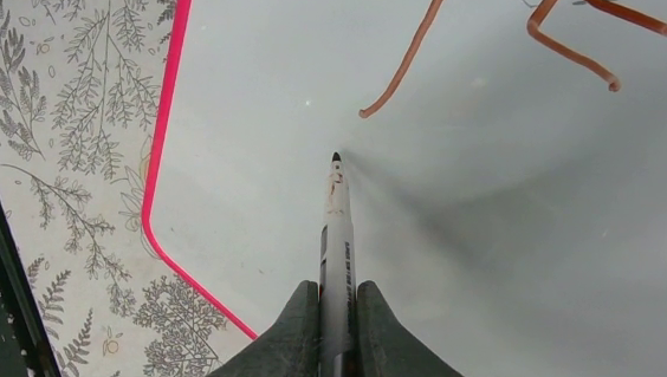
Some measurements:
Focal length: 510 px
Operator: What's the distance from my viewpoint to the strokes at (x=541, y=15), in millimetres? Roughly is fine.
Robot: 134 mm.
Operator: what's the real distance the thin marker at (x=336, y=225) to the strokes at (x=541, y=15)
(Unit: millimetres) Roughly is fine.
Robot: 79 mm.
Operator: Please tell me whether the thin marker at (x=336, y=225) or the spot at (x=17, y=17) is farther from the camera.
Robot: The spot at (x=17, y=17).
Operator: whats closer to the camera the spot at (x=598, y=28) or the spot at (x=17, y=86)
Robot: The spot at (x=598, y=28).
